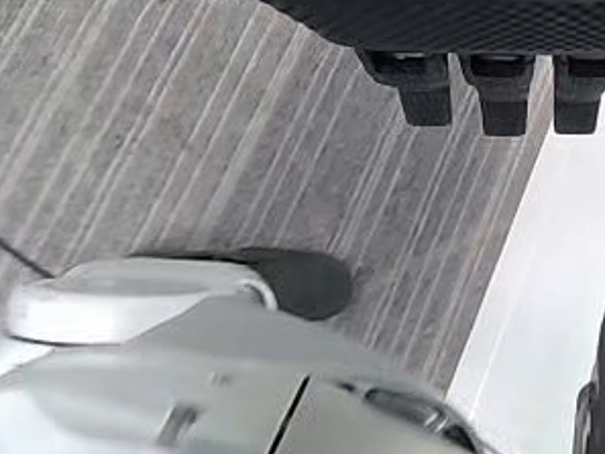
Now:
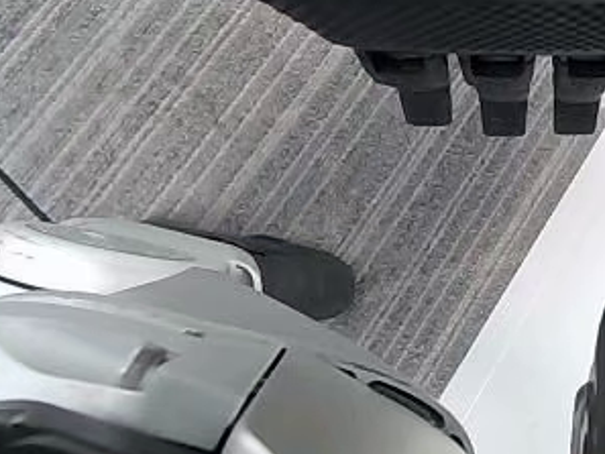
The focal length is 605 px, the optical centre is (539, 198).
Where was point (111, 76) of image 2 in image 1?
[72, 117]
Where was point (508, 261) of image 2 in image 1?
[497, 228]
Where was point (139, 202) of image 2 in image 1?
[124, 237]
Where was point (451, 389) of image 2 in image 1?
[462, 366]
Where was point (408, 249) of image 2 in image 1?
[398, 234]
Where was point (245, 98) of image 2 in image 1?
[209, 116]
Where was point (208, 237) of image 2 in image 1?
[201, 258]
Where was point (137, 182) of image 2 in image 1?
[118, 217]
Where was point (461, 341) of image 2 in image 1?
[466, 314]
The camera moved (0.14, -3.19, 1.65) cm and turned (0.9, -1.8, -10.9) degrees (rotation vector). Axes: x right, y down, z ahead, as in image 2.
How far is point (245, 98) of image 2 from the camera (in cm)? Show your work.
Match in image 1: (209, 116)
Lens distortion: small
With the camera's turn undone = (209, 116) rotated by (-0.9, 1.8, 10.9) degrees = (254, 69)
Parallax in y = 69 - 98 = -29 px
Pixels from centre = 69 - 198 = -129 px
Depth = (focal length * move down - pixels from centre * move ahead) / parallax = (605 * (-3.19) - (-129) * 1.65) / (-29) = (-1929.95 - (-212.85)) / (-29) = -1717.1 / (-29) = 59.2 cm
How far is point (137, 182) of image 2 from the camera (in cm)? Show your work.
Match in image 1: (118, 217)
Lens distortion: small
With the camera's turn undone = (118, 217) rotated by (-0.9, 1.8, 10.9) degrees = (149, 149)
Parallax in y = 149 - 182 = -33 px
Pixels from centre = 149 - 198 = -49 px
Depth = (focal length * move down - pixels from centre * move ahead) / parallax = (605 * (-3.19) - (-49) * 1.65) / (-33) = (-1929.95 - (-80.85)) / (-33) = -1849.1 / (-33) = 56.0 cm
